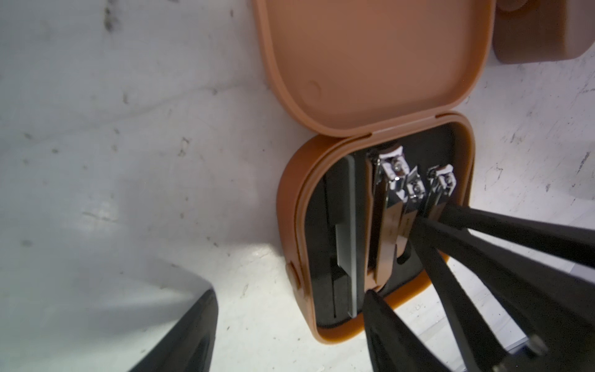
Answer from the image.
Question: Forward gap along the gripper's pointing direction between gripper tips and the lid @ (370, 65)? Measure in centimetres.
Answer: 2.7 cm

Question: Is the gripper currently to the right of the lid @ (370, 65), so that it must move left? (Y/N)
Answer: N

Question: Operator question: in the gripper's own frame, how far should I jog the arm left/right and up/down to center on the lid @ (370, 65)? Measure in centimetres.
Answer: 2.9 cm right, then 9.0 cm up

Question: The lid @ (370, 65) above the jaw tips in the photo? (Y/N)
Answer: Y

